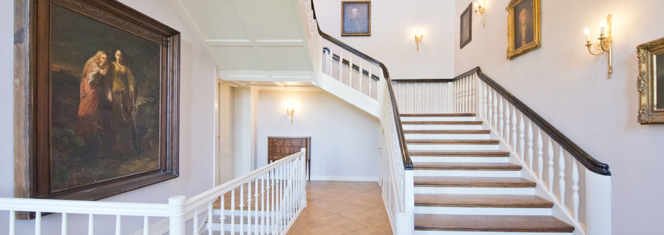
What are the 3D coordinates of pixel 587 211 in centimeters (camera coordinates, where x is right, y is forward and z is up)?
(202, 247, -75)

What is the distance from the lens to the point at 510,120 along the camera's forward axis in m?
3.88

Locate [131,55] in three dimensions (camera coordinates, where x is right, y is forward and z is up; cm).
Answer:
(-169, 265, 52)

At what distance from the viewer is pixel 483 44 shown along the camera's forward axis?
484 cm

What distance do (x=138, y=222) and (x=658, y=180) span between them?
395 cm

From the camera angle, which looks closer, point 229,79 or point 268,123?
point 229,79

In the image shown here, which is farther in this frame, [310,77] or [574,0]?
[310,77]

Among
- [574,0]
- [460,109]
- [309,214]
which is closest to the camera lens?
[574,0]

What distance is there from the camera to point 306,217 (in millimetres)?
3961

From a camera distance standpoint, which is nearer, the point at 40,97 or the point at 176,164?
the point at 40,97

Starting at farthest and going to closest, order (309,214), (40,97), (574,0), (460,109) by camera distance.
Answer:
(460,109)
(309,214)
(574,0)
(40,97)

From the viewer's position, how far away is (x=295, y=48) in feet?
12.7

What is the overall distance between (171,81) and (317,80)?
78.8 inches

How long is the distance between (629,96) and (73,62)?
12.6 feet

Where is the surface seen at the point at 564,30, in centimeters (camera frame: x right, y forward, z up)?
(223, 300, 83)

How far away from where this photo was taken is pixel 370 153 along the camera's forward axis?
6.27 m

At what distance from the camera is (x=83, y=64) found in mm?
2172

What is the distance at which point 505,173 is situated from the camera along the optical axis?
356 cm

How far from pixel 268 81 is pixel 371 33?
2840 mm

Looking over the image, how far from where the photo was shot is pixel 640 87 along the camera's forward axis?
2.08m

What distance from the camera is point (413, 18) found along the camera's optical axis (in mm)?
6395

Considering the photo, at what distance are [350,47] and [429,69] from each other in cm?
232

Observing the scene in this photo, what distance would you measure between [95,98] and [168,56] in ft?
3.03
